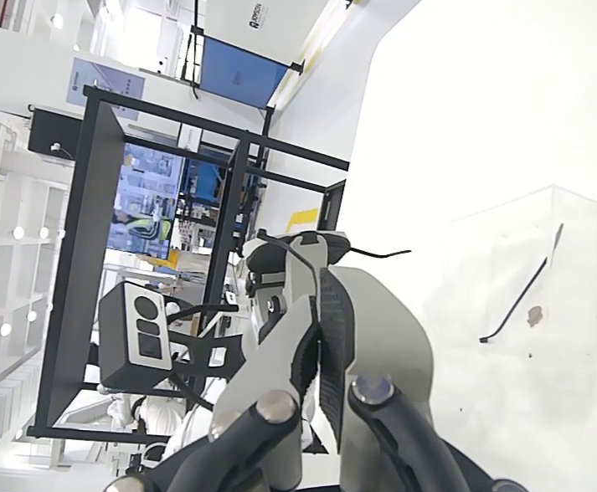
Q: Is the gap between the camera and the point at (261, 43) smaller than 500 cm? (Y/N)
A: Y
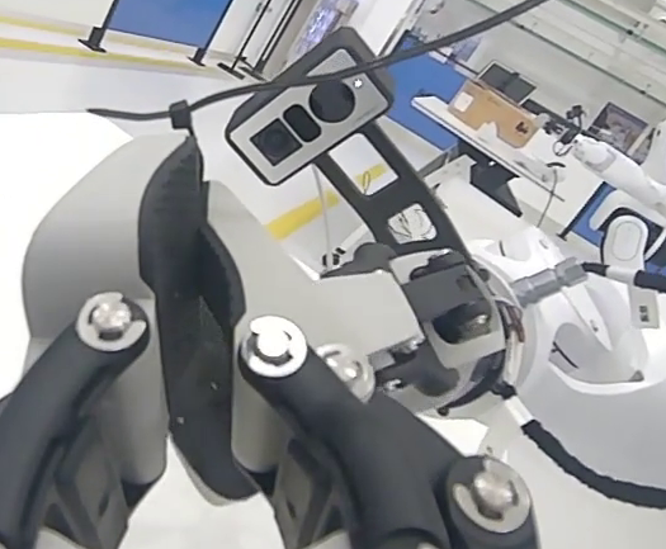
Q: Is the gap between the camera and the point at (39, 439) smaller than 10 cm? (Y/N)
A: Y
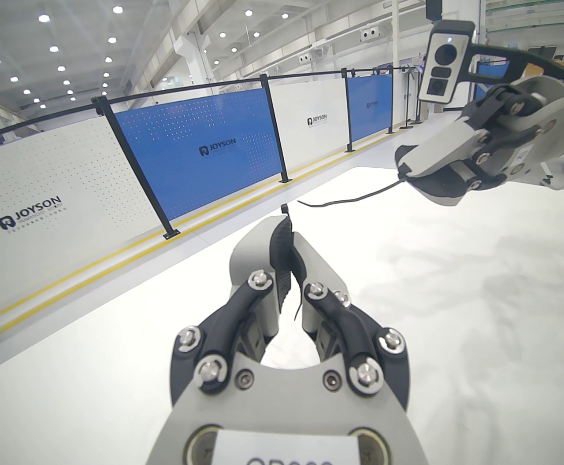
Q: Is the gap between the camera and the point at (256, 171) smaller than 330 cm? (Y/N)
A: Y
